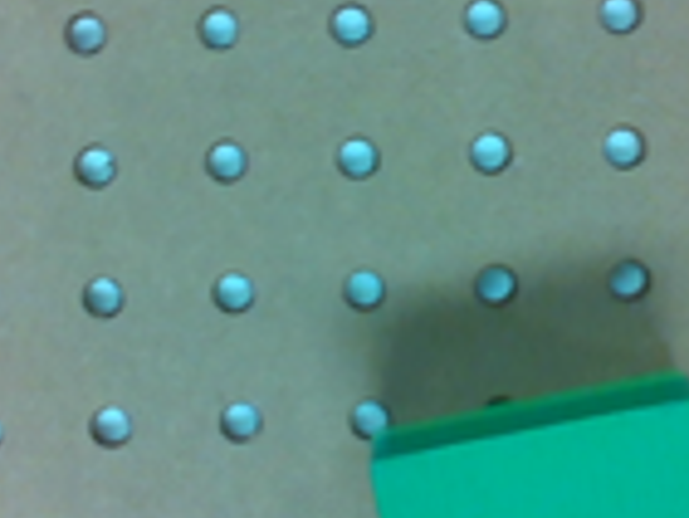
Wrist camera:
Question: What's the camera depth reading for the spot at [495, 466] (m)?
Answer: Approx. 0.252 m

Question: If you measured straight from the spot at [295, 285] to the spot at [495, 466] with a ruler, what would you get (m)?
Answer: Approx. 0.054 m

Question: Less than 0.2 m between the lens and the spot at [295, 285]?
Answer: No

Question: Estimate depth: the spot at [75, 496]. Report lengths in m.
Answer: Approx. 0.286 m

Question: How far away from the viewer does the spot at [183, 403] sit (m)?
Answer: Approx. 0.284 m

